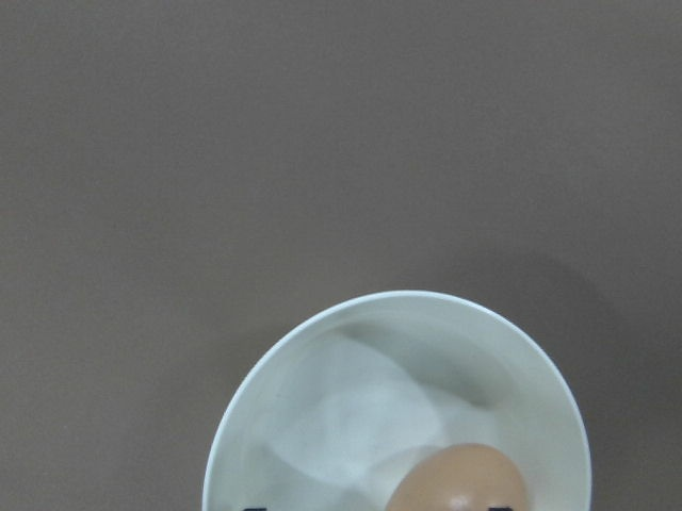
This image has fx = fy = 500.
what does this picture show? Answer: it shows a smooth, light brown egg-like object in a white bowl on a plain grey-brown surface.
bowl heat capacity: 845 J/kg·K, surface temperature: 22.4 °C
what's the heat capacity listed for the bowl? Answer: it's listed as 845 J/kg·K.
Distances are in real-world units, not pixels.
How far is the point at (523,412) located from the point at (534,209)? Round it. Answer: 8cm
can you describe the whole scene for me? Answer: a round white bowl sits at the bottom of the view, partly cut off by the edge, with a smooth tan object that looks like an egg inside it. the rest of the picture is a bare grey-brown surface, with soft shadows around the bowl. two small dark tips poke in at the very bottom edge, probably the gripper's.
